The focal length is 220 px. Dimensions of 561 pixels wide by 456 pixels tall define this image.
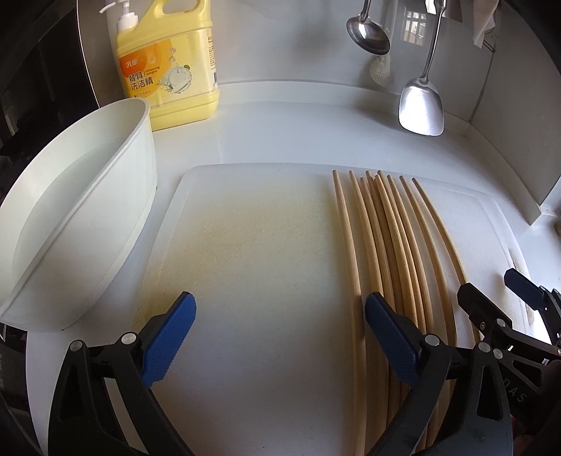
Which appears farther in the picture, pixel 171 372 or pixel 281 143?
pixel 281 143

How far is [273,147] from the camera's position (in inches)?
8.84

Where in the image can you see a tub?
(87, 218)

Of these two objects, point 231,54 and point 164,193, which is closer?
point 164,193

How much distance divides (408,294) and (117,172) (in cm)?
19.2

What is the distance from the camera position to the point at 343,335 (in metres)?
0.11

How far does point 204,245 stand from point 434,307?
0.16 metres

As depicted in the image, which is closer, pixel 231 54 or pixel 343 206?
pixel 343 206

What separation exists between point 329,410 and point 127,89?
0.40 metres

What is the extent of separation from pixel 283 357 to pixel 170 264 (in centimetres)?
9.4

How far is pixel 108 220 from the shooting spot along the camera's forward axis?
0.10 meters

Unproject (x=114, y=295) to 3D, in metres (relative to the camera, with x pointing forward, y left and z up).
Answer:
(0.123, 0.127, -0.046)

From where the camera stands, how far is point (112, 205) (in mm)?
102

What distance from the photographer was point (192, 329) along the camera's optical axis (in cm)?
10.7

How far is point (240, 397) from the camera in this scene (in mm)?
87

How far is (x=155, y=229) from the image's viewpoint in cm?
15.7

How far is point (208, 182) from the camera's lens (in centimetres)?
17.6

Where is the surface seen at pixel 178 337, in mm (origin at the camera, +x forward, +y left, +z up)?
(85, 48, -49)
